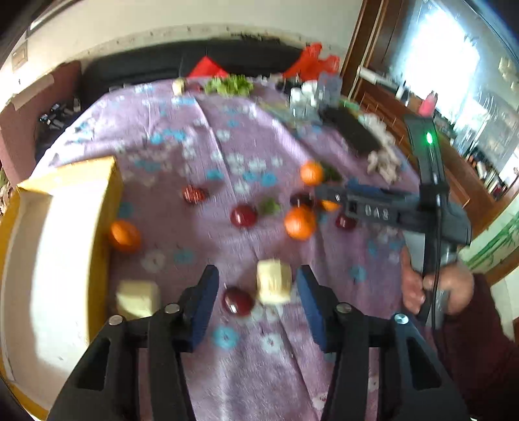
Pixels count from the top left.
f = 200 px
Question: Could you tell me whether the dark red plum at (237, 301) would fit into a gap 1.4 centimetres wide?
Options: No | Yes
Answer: No

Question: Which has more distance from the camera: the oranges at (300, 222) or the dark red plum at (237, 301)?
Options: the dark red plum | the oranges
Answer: the oranges

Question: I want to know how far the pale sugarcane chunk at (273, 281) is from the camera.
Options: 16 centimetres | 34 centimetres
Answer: 16 centimetres

